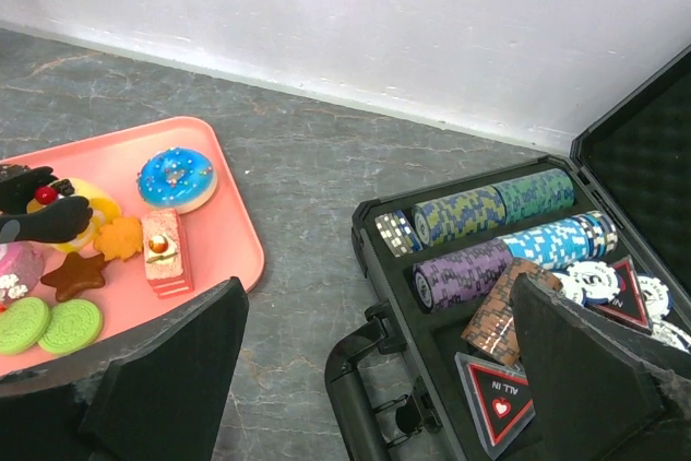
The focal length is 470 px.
Q: the depth at the small brown pastry at (78, 276)?
A: Roughly 15 inches from the viewpoint.
Q: Distance, the small brown pastry at (78, 276) to the pink tray at (104, 160)?
A: Around 5 inches.
Q: Please check if the blue donut's width goes beyond 4.1 inches.
A: No.
